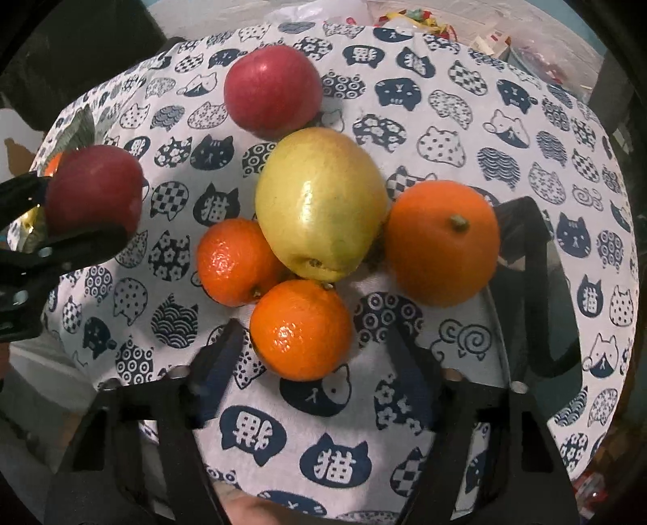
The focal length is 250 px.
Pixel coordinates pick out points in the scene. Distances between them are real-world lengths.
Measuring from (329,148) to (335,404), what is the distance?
0.13 m

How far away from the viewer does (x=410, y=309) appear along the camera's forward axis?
0.14 metres

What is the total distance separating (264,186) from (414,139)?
12.3 centimetres

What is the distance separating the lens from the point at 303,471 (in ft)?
0.33

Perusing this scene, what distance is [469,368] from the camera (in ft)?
0.39

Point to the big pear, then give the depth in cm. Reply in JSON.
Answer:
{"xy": [321, 203], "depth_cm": 9.0}

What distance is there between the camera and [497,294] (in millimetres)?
120

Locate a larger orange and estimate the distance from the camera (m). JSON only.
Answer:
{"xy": [442, 242], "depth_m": 0.092}

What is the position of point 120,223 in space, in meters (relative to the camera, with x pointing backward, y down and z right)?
(-0.100, -0.019, -0.099)

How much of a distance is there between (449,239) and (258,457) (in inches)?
5.74

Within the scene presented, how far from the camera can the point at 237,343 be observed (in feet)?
0.35

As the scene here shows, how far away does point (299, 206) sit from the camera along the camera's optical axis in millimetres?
93

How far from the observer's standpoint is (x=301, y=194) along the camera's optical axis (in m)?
0.09

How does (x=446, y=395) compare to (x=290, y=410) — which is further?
(x=290, y=410)

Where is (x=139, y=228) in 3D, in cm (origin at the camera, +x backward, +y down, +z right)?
(-17.1, -2.8, -14.5)

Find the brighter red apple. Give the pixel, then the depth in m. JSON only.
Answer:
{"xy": [273, 91], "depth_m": 0.125}

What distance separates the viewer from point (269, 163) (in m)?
0.11

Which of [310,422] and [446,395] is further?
[310,422]

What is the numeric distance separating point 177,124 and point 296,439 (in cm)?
27.0

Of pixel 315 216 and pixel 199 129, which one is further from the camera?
pixel 199 129
